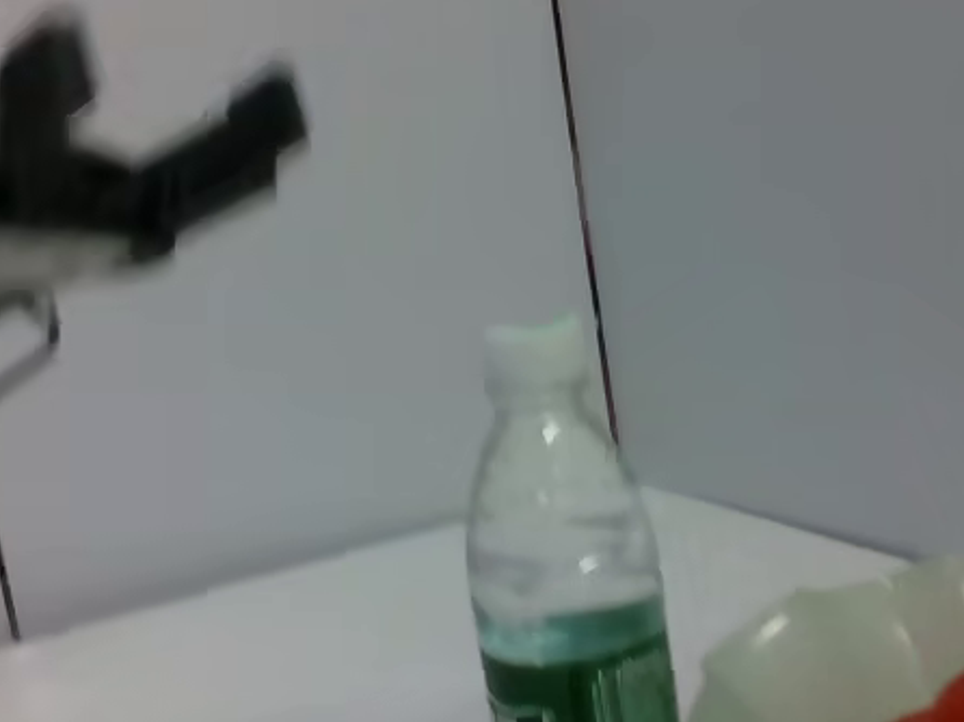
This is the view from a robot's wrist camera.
**Question:** How far should the jaws open to grab the white cap?
**Answer:** 1.8 centimeters

**Question:** The white cap: how long?
**Answer:** 2.9 centimeters

**Question:** From the bottle located at 563,547, how far is the white cap located at 524,357?
**Answer:** 5.7 centimeters

